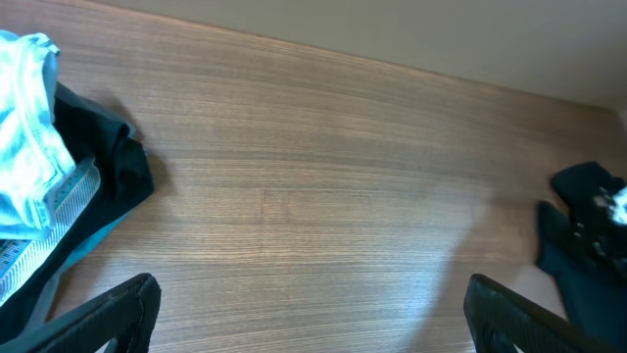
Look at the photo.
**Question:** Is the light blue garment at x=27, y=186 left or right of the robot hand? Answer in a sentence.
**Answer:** To line up with the light blue garment at x=27, y=186, the gripper must shift left.

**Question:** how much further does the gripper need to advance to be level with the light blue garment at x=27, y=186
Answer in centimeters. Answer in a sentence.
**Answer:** Only counting the approach direction, the light blue garment at x=27, y=186 is forward of the fingertip plane by 13.4cm.

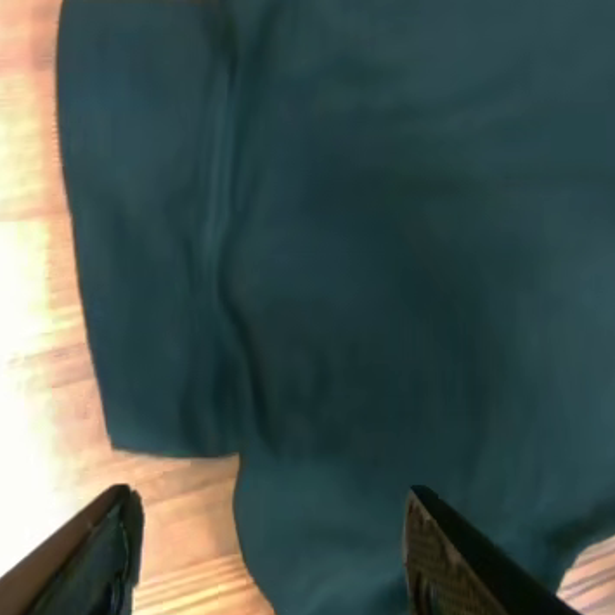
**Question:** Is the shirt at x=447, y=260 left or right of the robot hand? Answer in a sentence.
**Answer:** To line up with the shirt at x=447, y=260, the gripper must shift right.

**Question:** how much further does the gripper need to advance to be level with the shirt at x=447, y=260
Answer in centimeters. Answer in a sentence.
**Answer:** Only counting the approach direction, the shirt at x=447, y=260 is forward of the fingertip plane by 19.2cm.

